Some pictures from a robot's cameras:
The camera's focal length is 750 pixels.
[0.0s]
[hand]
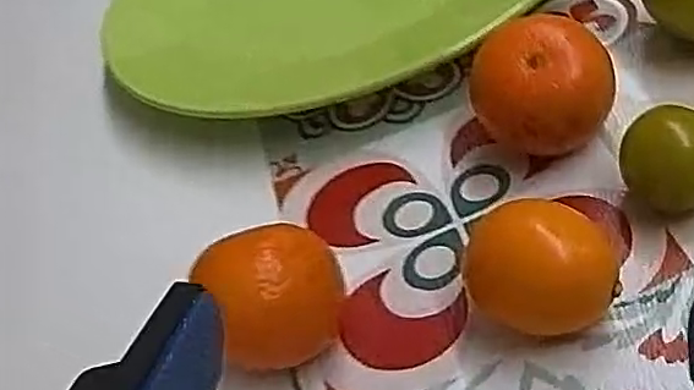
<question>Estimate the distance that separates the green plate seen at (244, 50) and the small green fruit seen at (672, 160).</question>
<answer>About 18.1cm</answer>
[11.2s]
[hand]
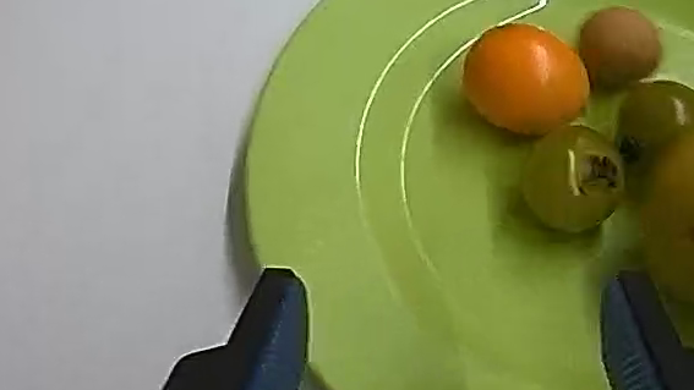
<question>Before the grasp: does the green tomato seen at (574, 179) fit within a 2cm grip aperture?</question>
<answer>Nope</answer>
